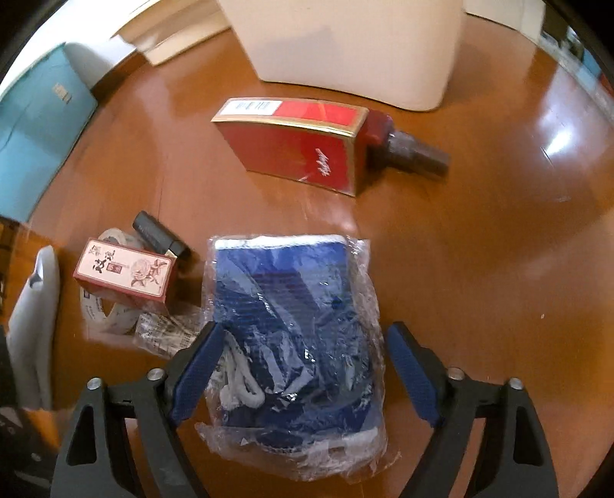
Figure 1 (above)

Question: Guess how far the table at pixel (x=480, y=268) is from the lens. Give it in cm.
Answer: 12.1

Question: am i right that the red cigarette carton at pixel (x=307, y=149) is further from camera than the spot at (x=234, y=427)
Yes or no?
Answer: yes

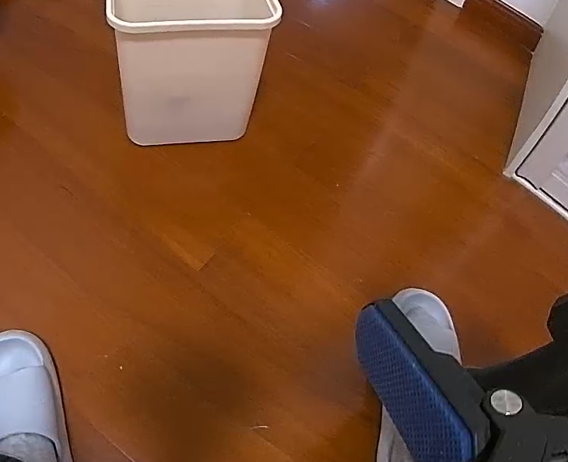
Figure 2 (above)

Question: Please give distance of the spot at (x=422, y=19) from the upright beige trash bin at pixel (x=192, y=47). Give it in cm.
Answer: 81.8

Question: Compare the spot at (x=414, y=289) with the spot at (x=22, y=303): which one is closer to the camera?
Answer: spot at (x=22, y=303)

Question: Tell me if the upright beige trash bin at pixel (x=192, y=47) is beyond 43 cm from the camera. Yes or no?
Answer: yes

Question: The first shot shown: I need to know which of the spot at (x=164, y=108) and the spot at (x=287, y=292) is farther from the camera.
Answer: spot at (x=164, y=108)

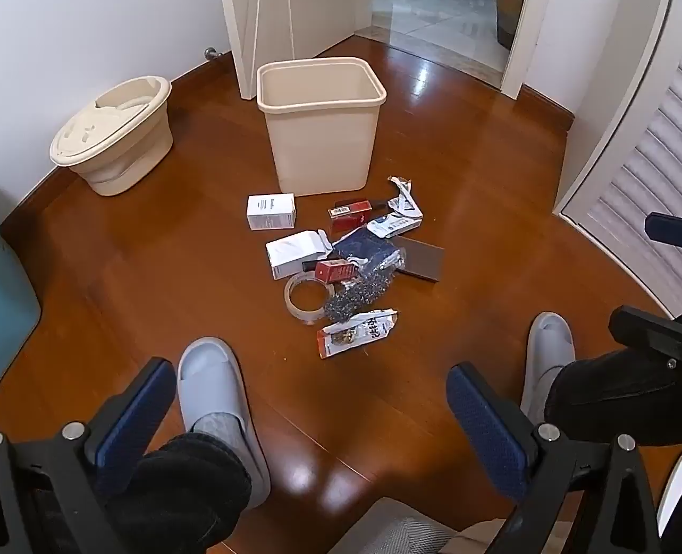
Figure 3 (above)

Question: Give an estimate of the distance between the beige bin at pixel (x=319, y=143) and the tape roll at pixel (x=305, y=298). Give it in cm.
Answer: 30.4

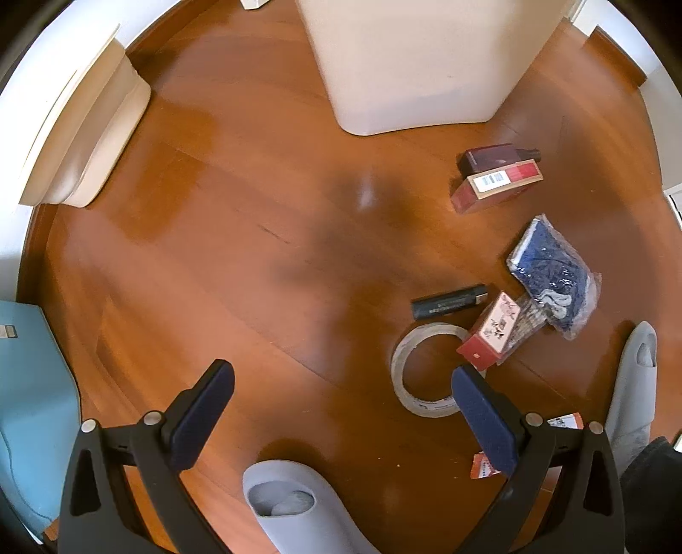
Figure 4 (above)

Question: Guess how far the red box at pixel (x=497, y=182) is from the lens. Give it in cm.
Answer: 19.9

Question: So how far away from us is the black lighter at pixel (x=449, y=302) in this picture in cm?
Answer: 23.6

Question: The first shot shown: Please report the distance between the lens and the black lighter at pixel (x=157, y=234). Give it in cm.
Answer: 15.9

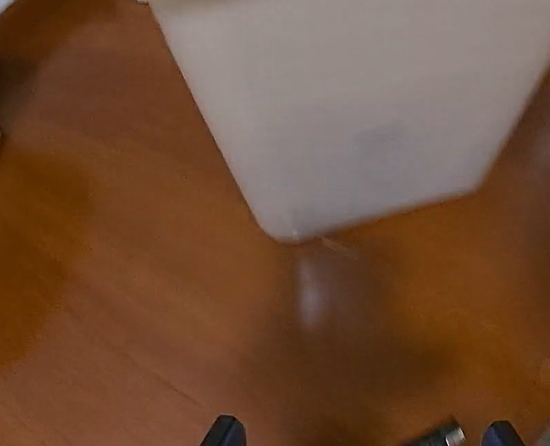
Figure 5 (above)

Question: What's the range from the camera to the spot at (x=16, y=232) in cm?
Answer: 44.5

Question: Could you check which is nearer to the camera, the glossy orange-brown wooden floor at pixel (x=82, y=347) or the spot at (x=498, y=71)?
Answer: spot at (x=498, y=71)

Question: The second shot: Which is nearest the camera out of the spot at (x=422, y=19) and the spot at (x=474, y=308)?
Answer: spot at (x=474, y=308)

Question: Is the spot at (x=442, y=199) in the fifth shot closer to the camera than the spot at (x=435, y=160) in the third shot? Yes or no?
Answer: yes

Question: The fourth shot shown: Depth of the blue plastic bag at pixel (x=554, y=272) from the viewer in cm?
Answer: 21.5

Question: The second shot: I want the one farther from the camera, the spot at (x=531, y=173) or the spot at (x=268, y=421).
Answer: spot at (x=531, y=173)

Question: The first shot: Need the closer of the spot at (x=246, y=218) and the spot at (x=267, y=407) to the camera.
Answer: spot at (x=267, y=407)

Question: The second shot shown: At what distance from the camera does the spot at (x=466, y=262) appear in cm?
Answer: 78.3

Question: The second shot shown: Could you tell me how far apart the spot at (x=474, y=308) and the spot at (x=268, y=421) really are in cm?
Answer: 37.5

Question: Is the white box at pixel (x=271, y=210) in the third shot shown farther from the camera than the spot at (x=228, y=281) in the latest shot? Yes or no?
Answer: yes

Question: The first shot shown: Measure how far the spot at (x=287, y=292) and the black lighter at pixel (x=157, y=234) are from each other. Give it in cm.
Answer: 12.0

